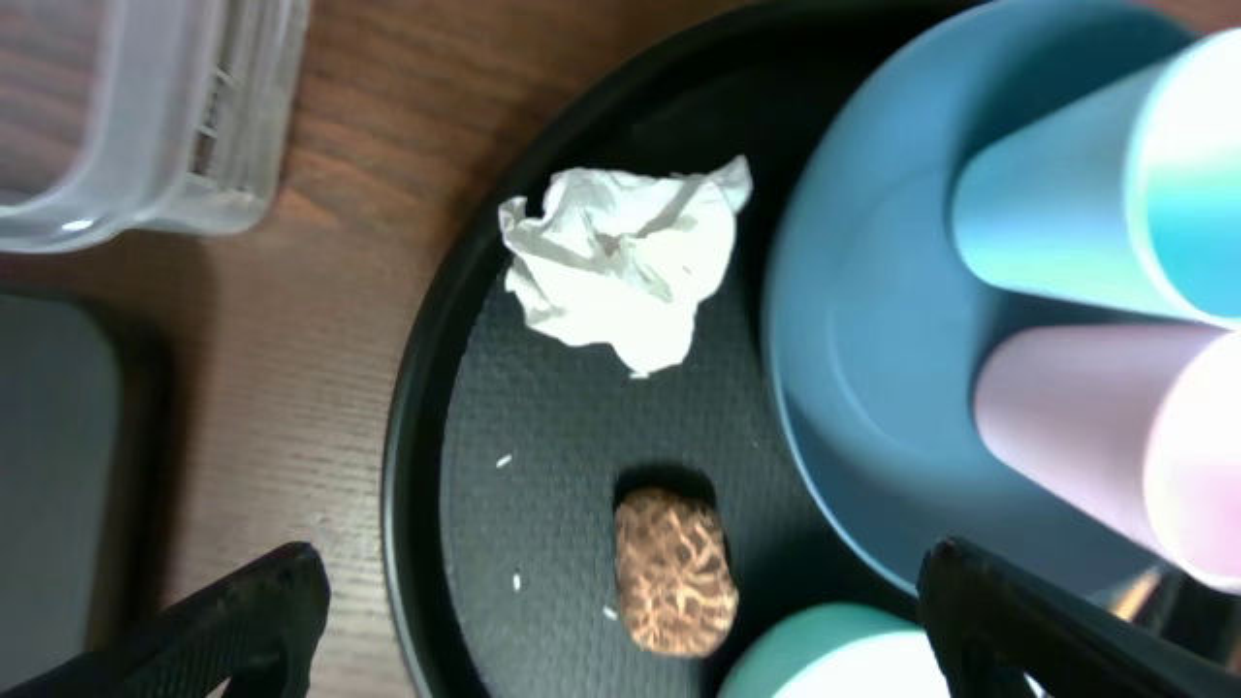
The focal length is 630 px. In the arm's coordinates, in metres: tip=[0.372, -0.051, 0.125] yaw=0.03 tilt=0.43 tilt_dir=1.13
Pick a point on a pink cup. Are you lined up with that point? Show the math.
Pink cup: pixel (1110, 398)
Where the gripper would land: (546, 417)
Gap right in the picture ≈ 0.160 m
Gap up in the picture ≈ 0.014 m
Picture right, in the arm's axes = (cos(yaw), sin(yaw)) = (cos(0.03), sin(0.03)) = (1.000, 0.030)
Picture up, in the arm's axes = (-sin(yaw), cos(yaw)) = (-0.030, 1.000)
Move = gap right × picture right + gap up × picture up = 0.160 × (1.000, 0.030) + 0.014 × (-0.030, 1.000) = (0.160, 0.019) m
Target = tip + move = (0.372, -0.051) + (0.160, 0.019) = (0.532, -0.032) m
Length of the move = √(0.160² + 0.019²) = 0.161 m
Lined up (within 0.02 m)? 0.161 ≥ 0.02, so no
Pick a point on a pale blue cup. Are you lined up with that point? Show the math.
Pale blue cup: pixel (1096, 202)
Where the gripper would land: (546, 417)
Gap right in the picture ≈ 0.142 m
Gap up in the picture ≈ 0.069 m
Picture right, in the arm's axes = (cos(yaw), sin(yaw)) = (cos(0.03), sin(0.03)) = (1.000, 0.030)
Picture up, in the arm's axes = (-sin(yaw), cos(yaw)) = (-0.030, 1.000)
Move = gap right × picture right + gap up × picture up = 0.142 × (1.000, 0.030) + 0.069 × (-0.030, 1.000) = (0.140, 0.073) m
Target = tip + move = (0.372, -0.051) + (0.140, 0.073) = (0.512, 0.022) m
Length of the move = √(0.140² + 0.073²) = 0.158 m
Lined up (within 0.02 m)? 0.158 ≥ 0.02, so no
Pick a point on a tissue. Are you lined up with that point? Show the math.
Tissue: pixel (623, 253)
Where the gripper would land: (546, 417)
Gap right in the picture ≈ 0.022 m
Gap up in the picture ≈ 0.056 m
Picture right, in the arm's axes = (cos(yaw), sin(yaw)) = (cos(0.03), sin(0.03)) = (1.000, 0.030)
Picture up, in the arm's axes = (-sin(yaw), cos(yaw)) = (-0.030, 1.000)
Move = gap right × picture right + gap up × picture up = 0.022 × (1.000, 0.030) + 0.056 × (-0.030, 1.000) = (0.020, 0.057) m
Target = tip + move = (0.372, -0.051) + (0.020, 0.057) = (0.392, 0.006) m
Length of the move = √(0.020² + 0.057²) = 0.060 m
Lined up (within 0.02 m)? 0.060 ≥ 0.02, so no
